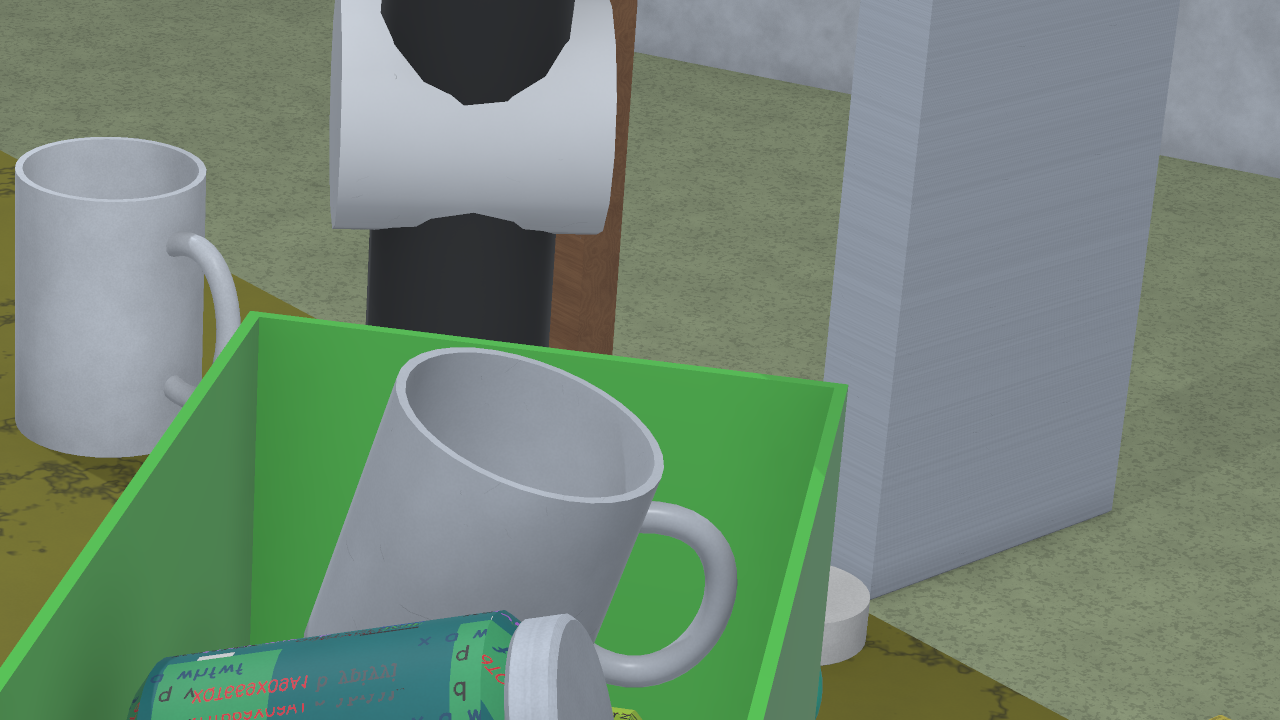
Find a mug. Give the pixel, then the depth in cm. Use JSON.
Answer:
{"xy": [111, 292], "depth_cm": 141.8}

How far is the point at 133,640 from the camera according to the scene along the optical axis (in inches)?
40.99

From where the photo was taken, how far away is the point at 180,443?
3.507 ft

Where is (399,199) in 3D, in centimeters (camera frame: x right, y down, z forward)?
(-8.8, -5.9, 127.8)

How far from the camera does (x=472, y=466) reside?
1.01 m

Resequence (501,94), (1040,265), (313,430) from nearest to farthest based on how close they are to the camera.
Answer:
1. (313,430)
2. (501,94)
3. (1040,265)

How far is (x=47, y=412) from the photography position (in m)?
1.44

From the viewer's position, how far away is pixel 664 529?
3.475 ft

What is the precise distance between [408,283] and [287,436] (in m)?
0.15

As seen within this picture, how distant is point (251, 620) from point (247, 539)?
0.116ft

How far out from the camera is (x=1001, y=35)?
3.24 meters

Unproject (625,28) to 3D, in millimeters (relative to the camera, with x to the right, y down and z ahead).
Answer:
(-13, -295, 3109)

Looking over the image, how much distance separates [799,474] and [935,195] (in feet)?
6.99

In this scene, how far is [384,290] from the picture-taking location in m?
1.32

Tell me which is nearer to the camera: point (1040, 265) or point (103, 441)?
point (103, 441)

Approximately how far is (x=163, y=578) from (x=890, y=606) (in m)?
2.36

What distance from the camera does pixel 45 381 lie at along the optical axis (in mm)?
1440

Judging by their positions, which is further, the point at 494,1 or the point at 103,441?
the point at 103,441
